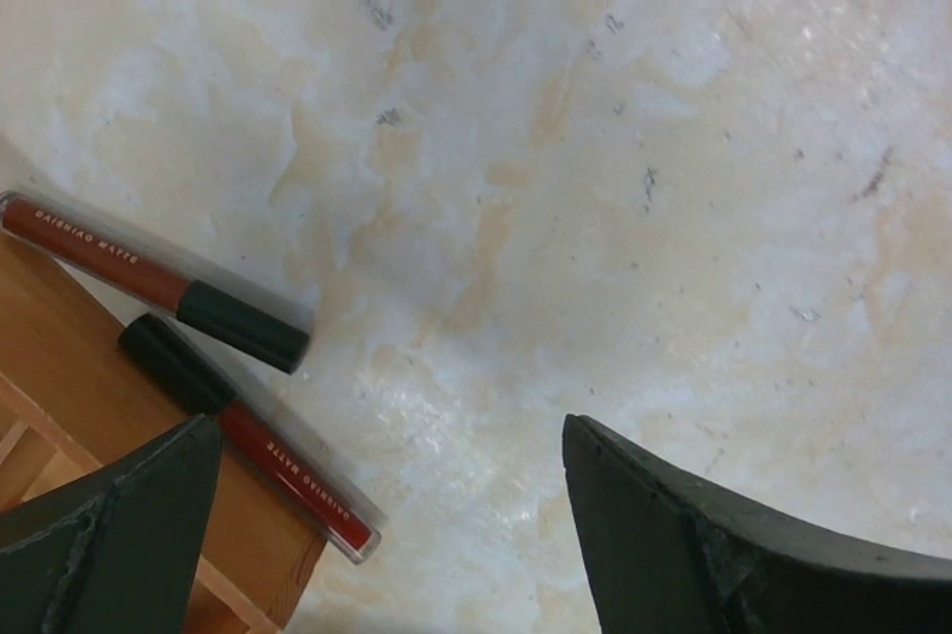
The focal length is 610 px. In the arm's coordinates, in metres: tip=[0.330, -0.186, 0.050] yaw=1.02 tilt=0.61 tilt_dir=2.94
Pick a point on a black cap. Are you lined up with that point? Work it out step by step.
Black cap: pixel (164, 357)
Spot straight below the gripper: (417, 368)
Offset right in the image ≈ -0.077 m
Offset up in the image ≈ 0.002 m
Image right, in the arm's axes = (cos(yaw), sin(yaw)) = (cos(1.02), sin(1.02)) = (0.523, 0.852)
Image up, in the arm's axes = (-sin(yaw), cos(yaw)) = (-0.852, 0.523)
Move = offset right × image right + offset up × image up = -0.077 × (0.523, 0.852) + 0.002 × (-0.852, 0.523) = (-0.042, -0.065) m
Target = tip + move = (0.330, -0.186) + (-0.042, -0.065) = (0.288, -0.251) m
Distance to move = √((-0.042)² + (-0.065)²) = 0.077 m
Lined up (within 0.02 m)? 0.077 ≥ 0.02, so no
